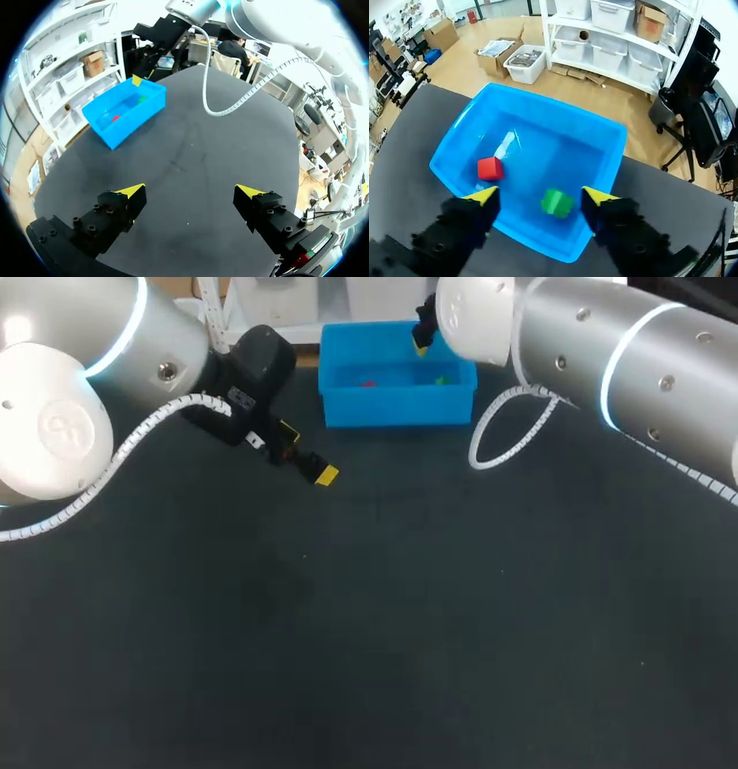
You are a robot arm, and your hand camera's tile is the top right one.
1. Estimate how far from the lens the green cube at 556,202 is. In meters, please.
0.167 m.
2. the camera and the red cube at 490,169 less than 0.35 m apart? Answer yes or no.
Yes.
